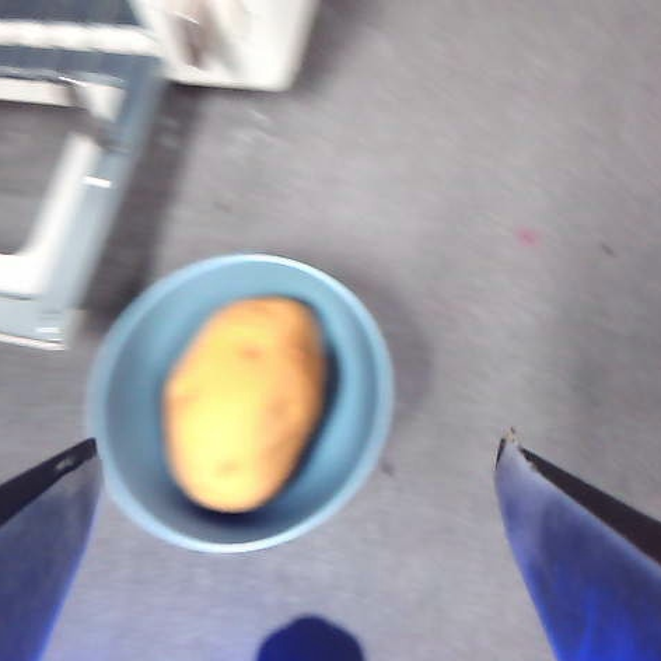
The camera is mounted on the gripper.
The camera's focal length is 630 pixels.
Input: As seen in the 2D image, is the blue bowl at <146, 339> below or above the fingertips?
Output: Above
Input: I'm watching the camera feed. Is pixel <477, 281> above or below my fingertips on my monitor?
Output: Above
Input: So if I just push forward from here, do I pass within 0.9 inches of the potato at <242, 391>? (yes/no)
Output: No
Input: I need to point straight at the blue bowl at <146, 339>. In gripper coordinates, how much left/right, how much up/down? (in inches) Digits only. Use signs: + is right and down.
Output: -2.7, 1.3
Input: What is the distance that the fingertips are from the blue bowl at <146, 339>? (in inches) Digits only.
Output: 6.5
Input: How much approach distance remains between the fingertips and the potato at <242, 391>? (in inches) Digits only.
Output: 4.4
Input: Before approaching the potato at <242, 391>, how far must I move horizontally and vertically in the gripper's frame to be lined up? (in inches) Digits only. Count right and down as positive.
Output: -0.9, 1.6
